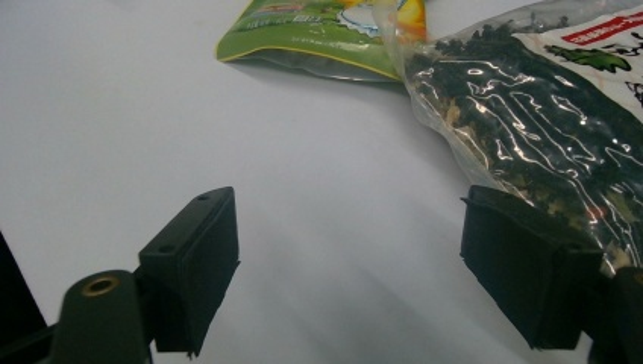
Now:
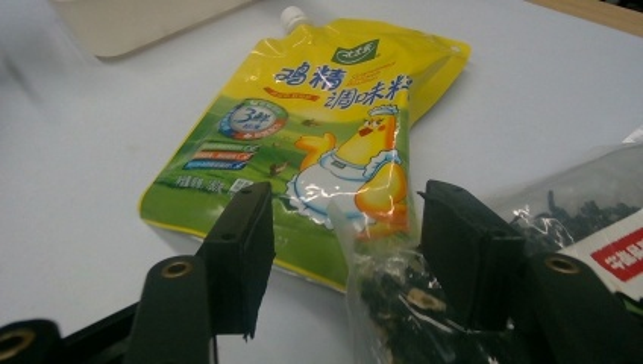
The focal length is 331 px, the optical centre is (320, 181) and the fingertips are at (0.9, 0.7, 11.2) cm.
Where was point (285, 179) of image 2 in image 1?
[334, 13]
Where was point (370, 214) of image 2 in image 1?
[401, 27]
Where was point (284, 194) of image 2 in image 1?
[335, 18]
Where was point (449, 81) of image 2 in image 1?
out of view
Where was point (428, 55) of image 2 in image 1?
out of view
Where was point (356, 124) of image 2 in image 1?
out of view
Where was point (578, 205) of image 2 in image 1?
[553, 19]
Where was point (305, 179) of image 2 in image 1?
[349, 12]
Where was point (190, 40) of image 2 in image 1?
out of view
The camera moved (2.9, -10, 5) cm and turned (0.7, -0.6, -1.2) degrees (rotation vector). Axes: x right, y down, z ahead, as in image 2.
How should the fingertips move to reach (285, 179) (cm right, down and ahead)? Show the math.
Match in image 1: (334, 13)
Lens distortion: small
With the camera's turn undone = (334, 13) rotated by (-0.7, 0.6, 1.2) degrees = (341, 18)
Shift in y = 18 - 179 = -161 px
Pixels from centre = 18 - 181 = -163 px
Depth = (focal length × move down - pixels from centre × move ahead) / shift = (331 × (-10) - (-163) × 5) / (-161) = (-3310 - (-815)) / (-161) = -2495 / (-161) = 15.5 cm
Right of the camera = (x - centre x) × depth / focal length = (285 - 320) × 15.5 / 331 = -1.6 cm
Down from the camera = (y - centre y) × depth / focal length = (179 - 181) × 15.5 / 331 = -0.1 cm
Offset = (right, down, depth) - fingertips = (-1.6, -0.1, 15.5) - (0.9, 0.7, 11.2) = (-2.5, -0.8, 4.3) cm
If I closed now, would that point be between the fingertips? no
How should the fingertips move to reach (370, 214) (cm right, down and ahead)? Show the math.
Match in image 1: (401, 27)
Lens distortion: small
With the camera's turn undone = (401, 27) rotated by (-0.7, 0.6, 1.2) degrees = (407, 33)
Shift in y = 33 - 214 = -181 px
Pixels from centre = 33 - 181 = -148 px
Depth = (focal length × move down - pixels from centre × move ahead) / shift = (331 × (-10) - (-148) × 5) / (-181) = (-3310 - (-740)) / (-181) = -2570 / (-181) = 14.2 cm
Right of the camera = (x - centre x) × depth / focal length = (370 - 320) × 14.2 / 331 = 2.1 cm
Down from the camera = (y - centre y) × depth / focal length = (214 - 181) × 14.2 / 331 = 1.4 cm
Offset = (right, down, depth) - fingertips = (2.1, 1.4, 14.2) - (0.9, 0.7, 11.2) = (1.2, 0.7, 3.0) cm
If I closed now, would that point be between the fingertips? no
